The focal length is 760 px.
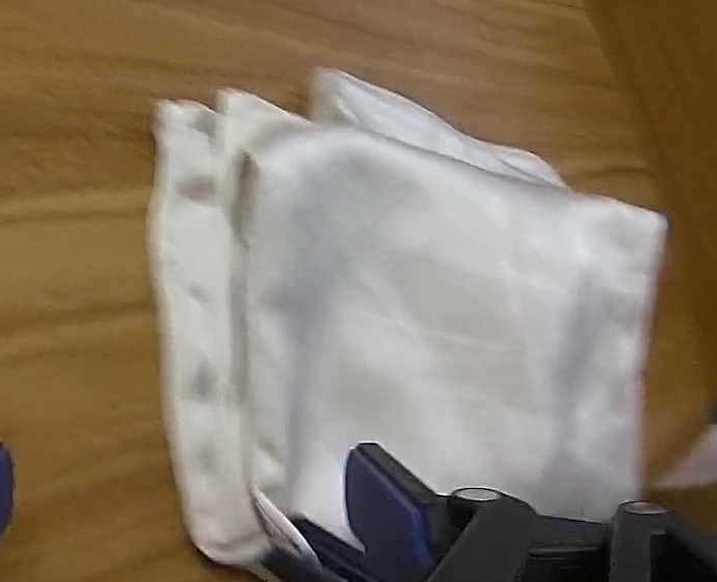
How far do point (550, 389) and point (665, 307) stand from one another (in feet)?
0.807

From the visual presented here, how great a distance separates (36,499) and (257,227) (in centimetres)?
11.2

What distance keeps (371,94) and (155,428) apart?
17.6cm

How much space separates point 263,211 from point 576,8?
1.361 feet

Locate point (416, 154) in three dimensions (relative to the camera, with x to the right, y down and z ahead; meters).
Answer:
(0.023, -0.050, 0.284)

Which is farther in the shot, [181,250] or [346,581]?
[181,250]

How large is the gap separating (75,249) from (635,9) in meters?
0.483

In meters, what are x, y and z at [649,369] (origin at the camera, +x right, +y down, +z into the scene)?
(0.198, 0.053, 0.486)

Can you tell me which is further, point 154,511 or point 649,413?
point 649,413

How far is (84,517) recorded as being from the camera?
21.5 cm

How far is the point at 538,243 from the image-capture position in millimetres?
319

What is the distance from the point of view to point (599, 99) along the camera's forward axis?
0.532 metres

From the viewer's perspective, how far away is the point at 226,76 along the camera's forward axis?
296mm

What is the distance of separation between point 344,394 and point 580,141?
0.302 metres

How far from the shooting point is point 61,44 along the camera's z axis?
0.812 ft

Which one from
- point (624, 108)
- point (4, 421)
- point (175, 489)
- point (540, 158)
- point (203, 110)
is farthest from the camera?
point (624, 108)

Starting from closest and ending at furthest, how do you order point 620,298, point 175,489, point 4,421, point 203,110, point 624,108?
point 4,421 → point 175,489 → point 203,110 → point 620,298 → point 624,108

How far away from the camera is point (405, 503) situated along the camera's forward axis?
115 mm

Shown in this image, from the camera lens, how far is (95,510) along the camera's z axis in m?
0.218

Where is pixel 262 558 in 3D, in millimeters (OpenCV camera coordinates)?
(-29, 89, 241)

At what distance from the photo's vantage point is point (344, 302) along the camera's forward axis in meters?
0.270

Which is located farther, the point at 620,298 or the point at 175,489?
the point at 620,298

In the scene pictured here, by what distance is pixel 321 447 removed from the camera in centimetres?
25.8
